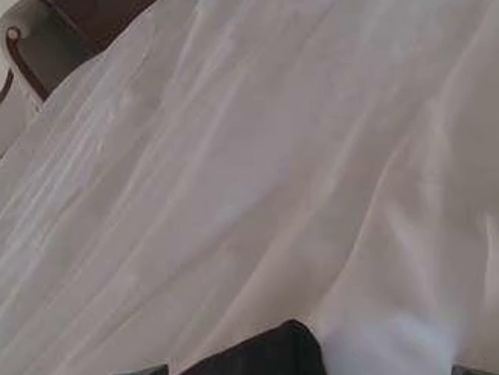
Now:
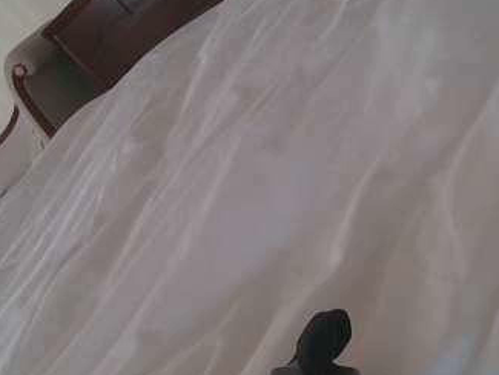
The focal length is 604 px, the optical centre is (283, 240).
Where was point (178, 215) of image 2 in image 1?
[177, 157]
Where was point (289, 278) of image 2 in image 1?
[286, 206]
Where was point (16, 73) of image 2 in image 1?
[9, 36]
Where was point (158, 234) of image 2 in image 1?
[157, 176]
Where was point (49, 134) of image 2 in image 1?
[43, 97]
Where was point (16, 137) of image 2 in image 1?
[10, 102]
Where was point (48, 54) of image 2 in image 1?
[42, 16]
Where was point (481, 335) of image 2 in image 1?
[471, 239]
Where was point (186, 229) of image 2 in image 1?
[184, 169]
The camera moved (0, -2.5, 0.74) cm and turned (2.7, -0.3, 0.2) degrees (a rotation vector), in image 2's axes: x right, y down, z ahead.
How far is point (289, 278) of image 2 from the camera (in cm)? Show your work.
Same point in image 1: (286, 206)
Lens distortion: small
With the camera's turn undone = (286, 206) rotated by (-2.7, 0.3, -0.2) degrees = (289, 234)
Disparity in y = 234 - 278 = -44 px
Pixels from centre = 234 - 240 = -6 px
Depth = (focal length · move down - pixels from centre · move ahead) / disparity = (604 · (-2.5) - (-6) · 0.74) / (-44) = (-1510 - (-4.44)) / (-44) = -1505.56 / (-44) = 34.2 cm
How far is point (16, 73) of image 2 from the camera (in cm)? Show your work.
Same point in image 1: (9, 36)
Lens distortion: small
With the camera's turn undone = (9, 36) rotated by (-2.7, 0.3, -0.2) degrees = (16, 69)
Disparity in y = 69 - 73 = -4 px, too small to triangulate
Depth ≈ 272.2 cm
